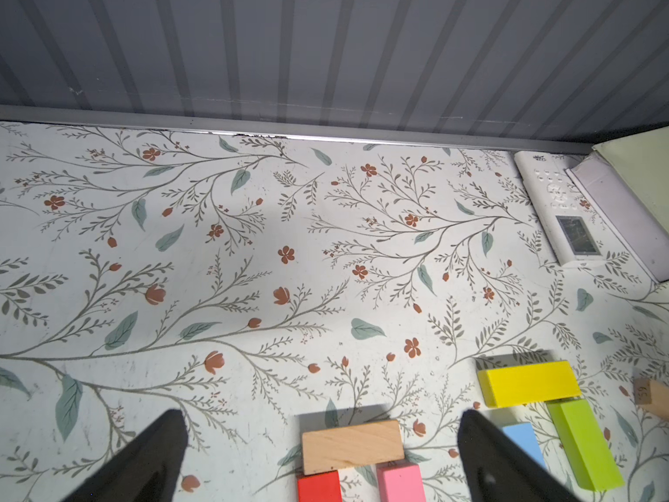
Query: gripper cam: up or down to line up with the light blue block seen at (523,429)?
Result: Down.
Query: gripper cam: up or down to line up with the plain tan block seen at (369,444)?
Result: Down.
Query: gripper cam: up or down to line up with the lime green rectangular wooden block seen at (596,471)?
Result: Down.
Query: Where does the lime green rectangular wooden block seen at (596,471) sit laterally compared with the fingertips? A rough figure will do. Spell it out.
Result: Right two hundred twenty-four millimetres.
